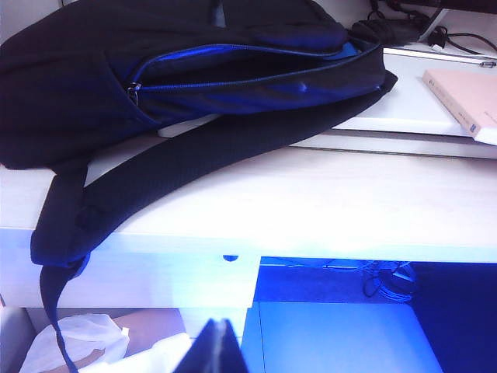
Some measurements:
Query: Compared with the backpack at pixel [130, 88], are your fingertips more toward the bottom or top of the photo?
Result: Bottom
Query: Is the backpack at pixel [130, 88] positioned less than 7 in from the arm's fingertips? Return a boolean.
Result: False
